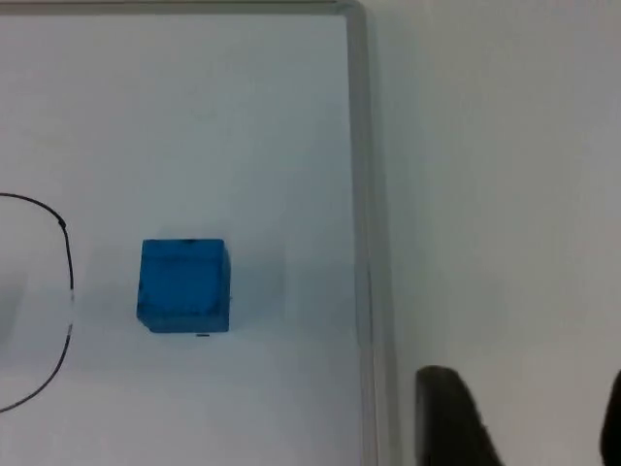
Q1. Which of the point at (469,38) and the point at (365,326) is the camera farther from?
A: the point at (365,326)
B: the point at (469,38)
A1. B: the point at (469,38)

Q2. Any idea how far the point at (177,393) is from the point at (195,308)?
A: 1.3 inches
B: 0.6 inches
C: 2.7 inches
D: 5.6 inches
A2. C: 2.7 inches

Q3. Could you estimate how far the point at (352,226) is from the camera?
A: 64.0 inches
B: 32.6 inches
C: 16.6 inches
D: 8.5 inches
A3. C: 16.6 inches

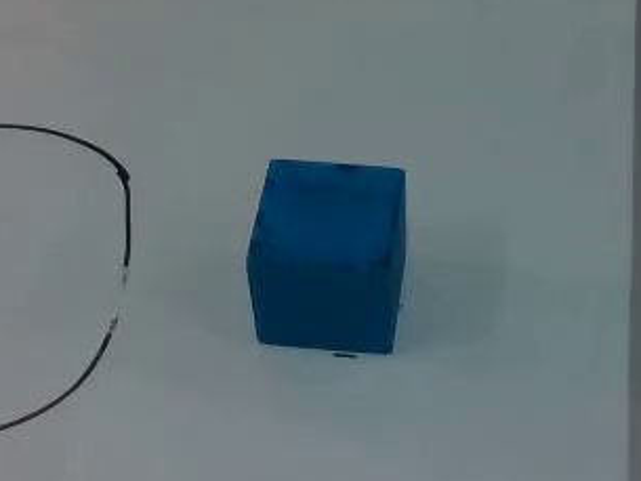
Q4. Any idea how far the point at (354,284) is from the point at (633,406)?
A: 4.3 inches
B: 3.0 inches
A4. A: 4.3 inches

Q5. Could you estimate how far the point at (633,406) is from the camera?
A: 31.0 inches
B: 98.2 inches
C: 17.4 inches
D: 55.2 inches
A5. C: 17.4 inches

